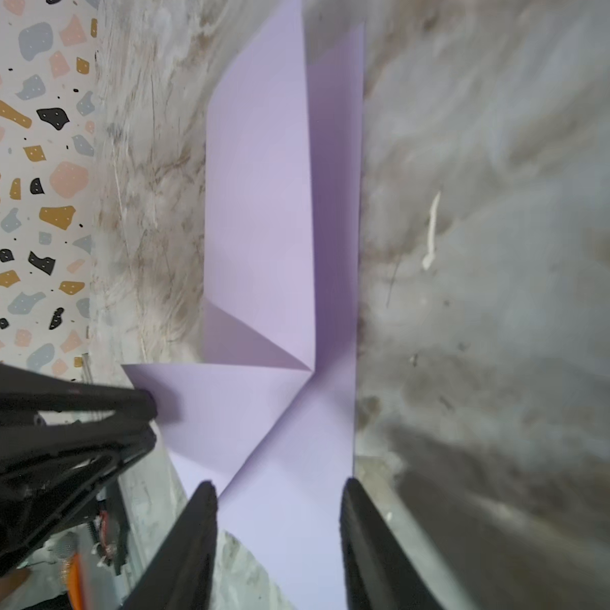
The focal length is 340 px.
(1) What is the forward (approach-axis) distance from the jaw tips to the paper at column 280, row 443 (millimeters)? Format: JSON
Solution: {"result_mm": 41}
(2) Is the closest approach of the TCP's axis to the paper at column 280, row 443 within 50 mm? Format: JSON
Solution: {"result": true}
